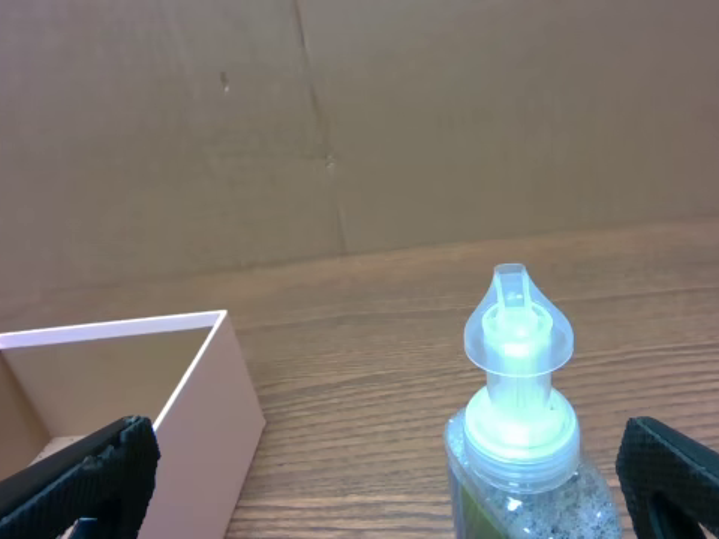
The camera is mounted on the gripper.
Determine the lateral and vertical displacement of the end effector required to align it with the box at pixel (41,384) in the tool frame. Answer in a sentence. You'd move 263 millimeters to the left and 165 millimeters down.
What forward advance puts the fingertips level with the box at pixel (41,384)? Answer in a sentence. It's 227 millimeters.
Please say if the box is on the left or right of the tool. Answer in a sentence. I'm going with left.
